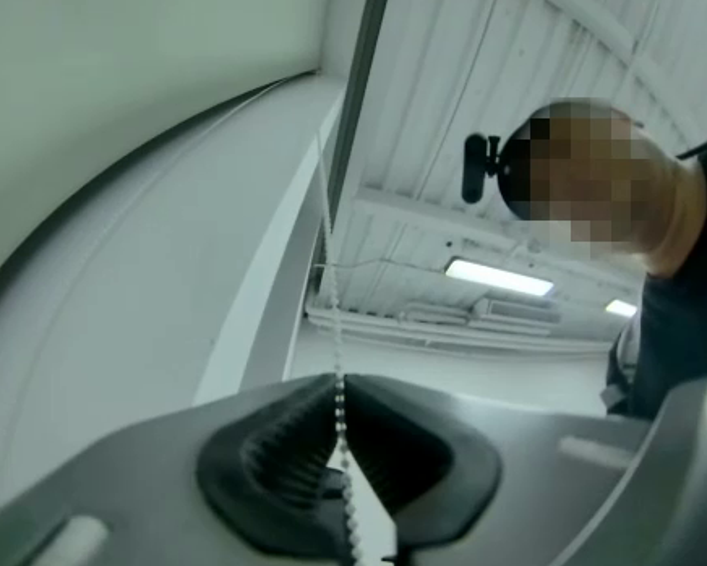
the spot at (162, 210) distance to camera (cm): 16
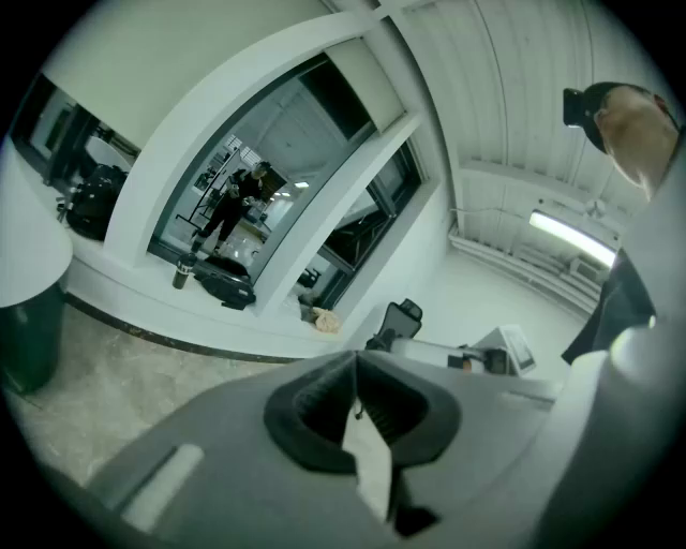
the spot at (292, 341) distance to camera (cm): 119
